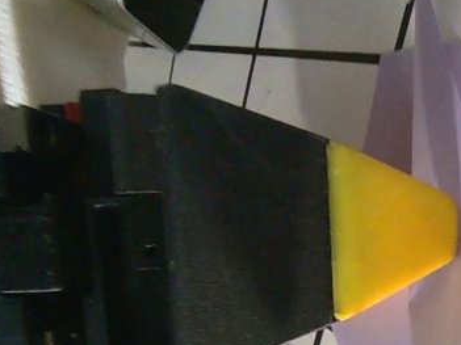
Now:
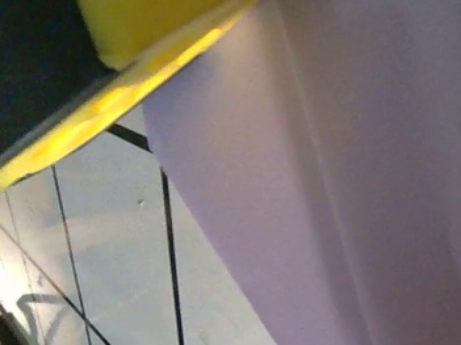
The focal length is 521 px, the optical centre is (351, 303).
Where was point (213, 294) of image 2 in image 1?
out of view
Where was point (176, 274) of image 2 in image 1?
out of view
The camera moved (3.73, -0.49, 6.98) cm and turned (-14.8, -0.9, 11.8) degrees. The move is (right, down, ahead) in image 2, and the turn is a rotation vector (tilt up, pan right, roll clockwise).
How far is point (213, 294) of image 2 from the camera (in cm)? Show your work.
In image 1: out of view, so can't triangulate
Depth ~ 13.8 cm
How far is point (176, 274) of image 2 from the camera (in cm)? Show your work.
In image 1: out of view, so can't triangulate
Depth ~ 15.1 cm
